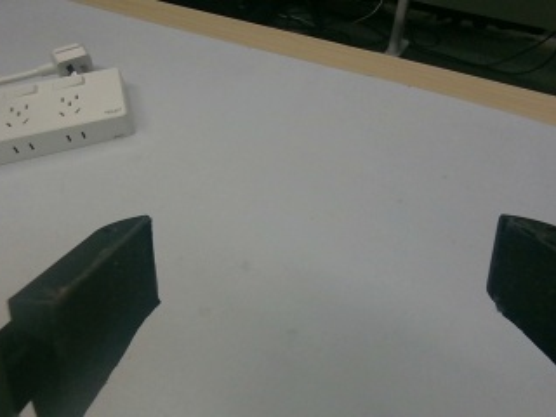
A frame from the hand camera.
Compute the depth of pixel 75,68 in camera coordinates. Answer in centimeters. I'd say 40.6 cm.
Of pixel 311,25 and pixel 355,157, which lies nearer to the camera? It's pixel 355,157.
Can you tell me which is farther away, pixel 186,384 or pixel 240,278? My answer is pixel 240,278.
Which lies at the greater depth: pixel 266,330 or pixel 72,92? Pixel 72,92 lies farther out.
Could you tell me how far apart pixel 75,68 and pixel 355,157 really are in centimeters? ~31.2 cm
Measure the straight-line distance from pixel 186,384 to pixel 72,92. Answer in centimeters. That's roughly 29.8 cm.
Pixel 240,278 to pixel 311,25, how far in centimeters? Estimated: 178.8 cm.
